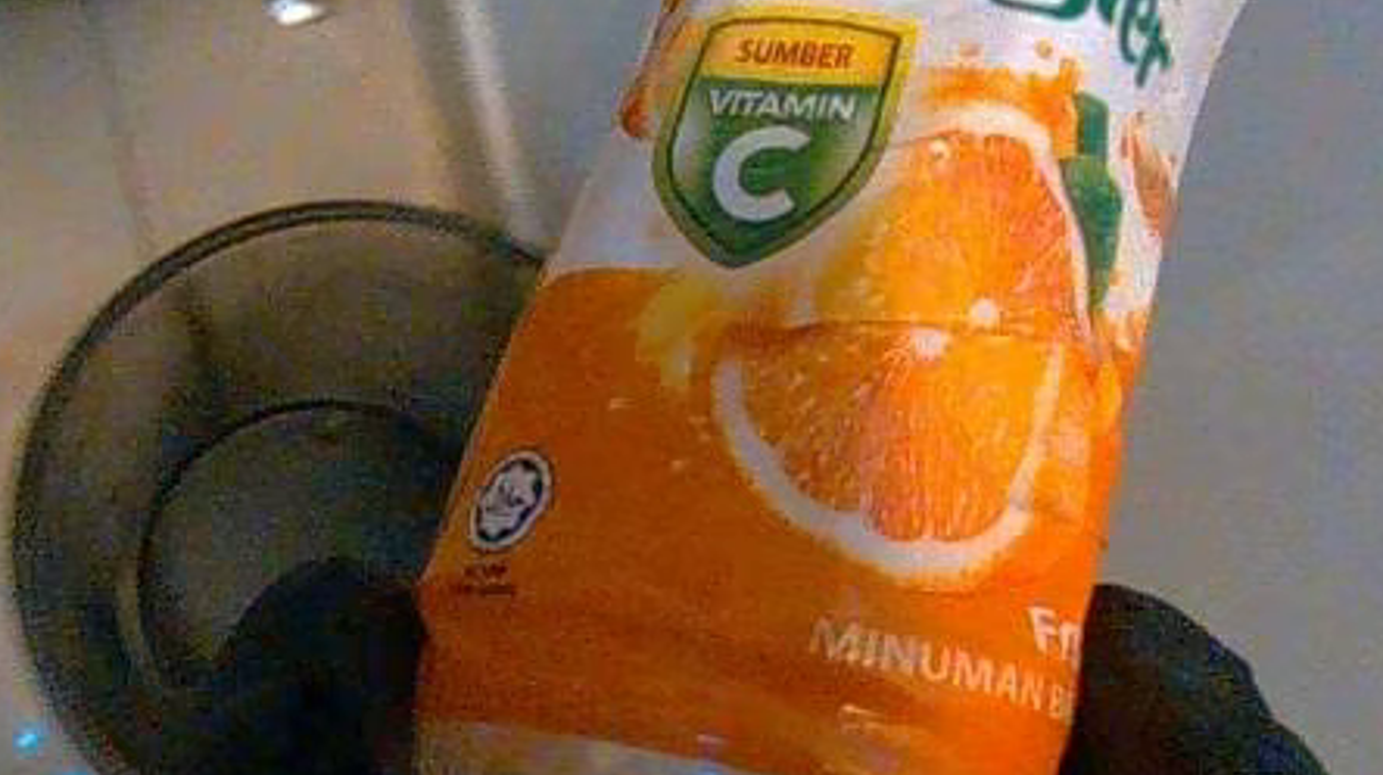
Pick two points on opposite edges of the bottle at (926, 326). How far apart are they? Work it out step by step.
Physical size ≈ 4.4 cm
Endpoints: (564, 239), (1133, 377)
Size in pixels = √((1133 − 564)² + (377 − 239)²) = 585 px
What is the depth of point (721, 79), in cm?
9.7
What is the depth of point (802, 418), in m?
0.084
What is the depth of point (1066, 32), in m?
0.093
